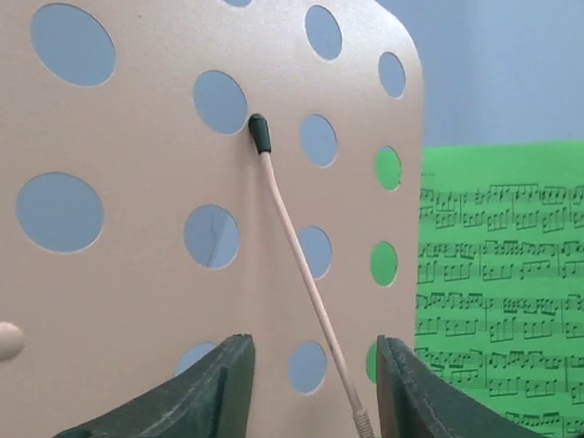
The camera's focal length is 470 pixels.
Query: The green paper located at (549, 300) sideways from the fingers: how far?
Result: Best guess: 16.4 centimetres to the right.
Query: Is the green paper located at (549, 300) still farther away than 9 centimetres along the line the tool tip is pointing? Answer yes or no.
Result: yes
